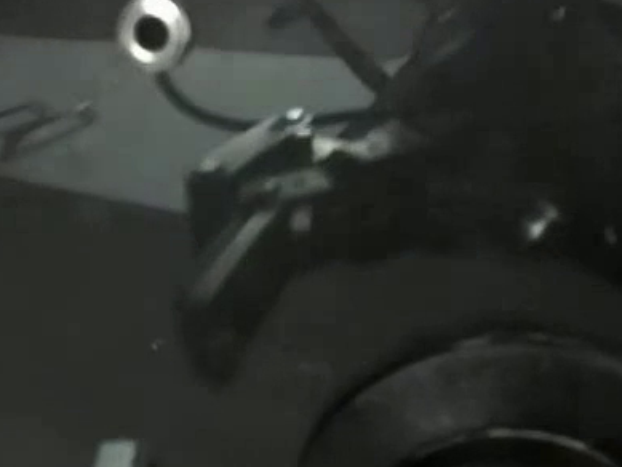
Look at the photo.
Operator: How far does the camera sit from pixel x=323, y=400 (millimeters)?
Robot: 166 mm.
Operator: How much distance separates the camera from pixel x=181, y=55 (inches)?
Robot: Around 6.2 in.
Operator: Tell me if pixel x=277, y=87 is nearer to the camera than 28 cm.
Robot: yep
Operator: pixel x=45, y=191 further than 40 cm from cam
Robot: nope
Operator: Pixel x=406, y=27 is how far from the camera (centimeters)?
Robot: Depth: 15.5 cm.
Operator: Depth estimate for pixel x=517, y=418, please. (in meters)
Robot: Roughly 0.150 m from the viewpoint.
